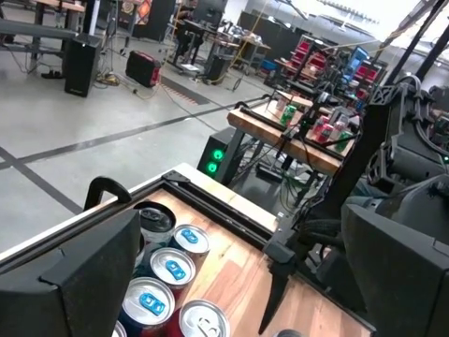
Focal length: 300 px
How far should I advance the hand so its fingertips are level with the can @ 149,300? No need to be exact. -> The can @ 149,300: 13 cm.
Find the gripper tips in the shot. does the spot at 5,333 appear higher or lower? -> The spot at 5,333 is lower in the shot.
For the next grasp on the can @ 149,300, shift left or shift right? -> Left, that's it.
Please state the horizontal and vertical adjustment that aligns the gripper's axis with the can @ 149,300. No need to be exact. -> It's 7 cm left and 16 cm down.
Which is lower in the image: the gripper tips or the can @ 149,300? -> The can @ 149,300 is lower in the image.
